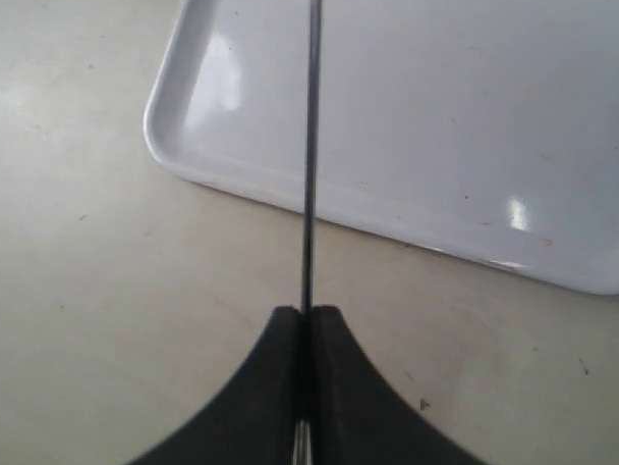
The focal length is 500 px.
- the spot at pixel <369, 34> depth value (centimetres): 26.1
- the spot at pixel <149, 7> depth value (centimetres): 28.9
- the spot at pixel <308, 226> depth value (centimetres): 25.5
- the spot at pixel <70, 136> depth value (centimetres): 28.8
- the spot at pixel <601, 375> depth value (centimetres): 22.4
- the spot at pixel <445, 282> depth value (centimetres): 24.1
